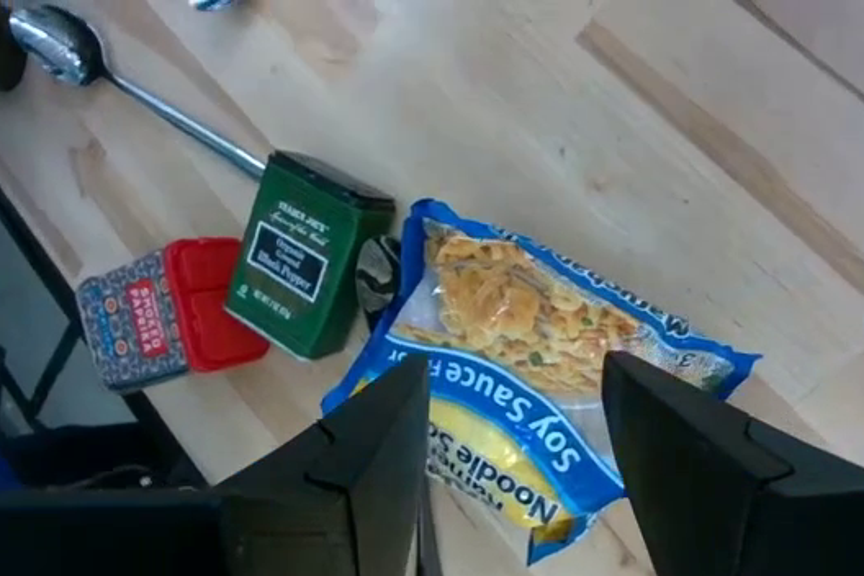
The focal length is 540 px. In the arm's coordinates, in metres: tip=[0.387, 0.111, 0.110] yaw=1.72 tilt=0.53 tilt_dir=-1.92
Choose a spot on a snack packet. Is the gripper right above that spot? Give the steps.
Snack packet: pixel (514, 318)
Spot straight below the gripper: (612, 324)
Offset right in the image ≈ -0.031 m
Offset up in the image ≈ 0.001 m
Image right, in the arm's axes = (cos(yaw), sin(yaw)) = (cos(1.72), sin(1.72)) = (-0.149, 0.989)
Image up, in the arm's axes = (-sin(yaw), cos(yaw)) = (-0.989, -0.149)
Move = offset right * image right + offset up * image up = -0.031 * (-0.149, 0.989) + 0.001 * (-0.989, -0.149) = (0.004, -0.031) m
Goal = tip + move = (0.387, 0.111) + (0.004, -0.031) = (0.391, 0.080) m
Distance to move = sqrt(0.004^2 + (-0.031)^2) = 0.031 m
Lined up (within 0.02 m)? 0.031 >= 0.02, so no
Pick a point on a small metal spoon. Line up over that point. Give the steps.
Small metal spoon: pixel (51, 31)
Spot straight below the gripper: (612, 324)
Offset right in the image ≈ -0.328 m
Offset up in the image ≈ 0.144 m
Image right, in the arm's axes = (cos(yaw), sin(yaw)) = (cos(1.72), sin(1.72)) = (-0.149, 0.989)
Image up, in the arm's axes = (-sin(yaw), cos(yaw)) = (-0.989, -0.149)
Move = offset right * image right + offset up * image up = -0.328 * (-0.149, 0.989) + 0.144 * (-0.989, -0.149) = (-0.094, -0.346) m
Goal = tip + move = (0.387, 0.111) + (-0.094, -0.346) = (0.293, -0.235) m
Distance to move = sqrt((-0.094)^2 + (-0.346)^2) = 0.359 m
Lined up before the move (within 0.02 m)? 0.359 >= 0.02, so no
